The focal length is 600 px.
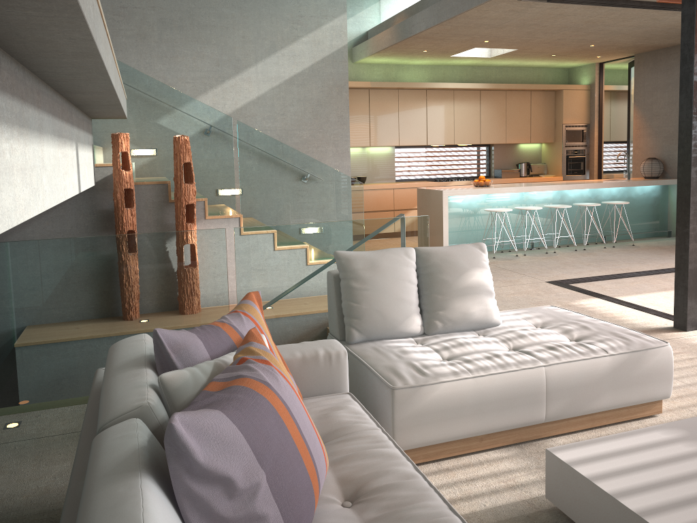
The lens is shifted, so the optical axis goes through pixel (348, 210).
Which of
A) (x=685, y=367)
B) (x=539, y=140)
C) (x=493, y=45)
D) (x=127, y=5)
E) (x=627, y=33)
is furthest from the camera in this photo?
(x=539, y=140)

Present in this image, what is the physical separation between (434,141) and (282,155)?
5.01 m

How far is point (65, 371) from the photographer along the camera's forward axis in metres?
3.46

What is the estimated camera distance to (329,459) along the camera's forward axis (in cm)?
201

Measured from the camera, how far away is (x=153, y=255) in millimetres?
3568

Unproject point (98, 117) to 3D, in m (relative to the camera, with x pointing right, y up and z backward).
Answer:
(-2.11, 0.79, -5.07)

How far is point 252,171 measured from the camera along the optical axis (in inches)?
230

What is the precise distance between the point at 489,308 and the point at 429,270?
410 mm

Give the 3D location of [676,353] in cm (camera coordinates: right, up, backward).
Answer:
(224, -97, -410)

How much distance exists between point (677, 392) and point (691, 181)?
5.74 ft

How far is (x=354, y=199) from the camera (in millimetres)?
6197

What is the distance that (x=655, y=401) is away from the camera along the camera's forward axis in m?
3.14

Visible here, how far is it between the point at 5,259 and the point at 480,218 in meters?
6.32

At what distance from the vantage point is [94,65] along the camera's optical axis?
2.30m

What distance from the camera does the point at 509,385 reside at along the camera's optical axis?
278 centimetres

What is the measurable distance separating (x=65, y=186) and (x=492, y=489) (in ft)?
8.57

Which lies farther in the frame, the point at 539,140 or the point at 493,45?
the point at 539,140

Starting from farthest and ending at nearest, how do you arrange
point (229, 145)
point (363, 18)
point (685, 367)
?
point (363, 18)
point (229, 145)
point (685, 367)

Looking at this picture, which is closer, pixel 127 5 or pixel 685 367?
pixel 685 367

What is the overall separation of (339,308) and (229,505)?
2.04 meters

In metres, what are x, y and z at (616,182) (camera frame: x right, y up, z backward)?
(3.97, 0.43, -8.91)

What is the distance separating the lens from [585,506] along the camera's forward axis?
2142 millimetres

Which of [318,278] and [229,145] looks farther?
[229,145]
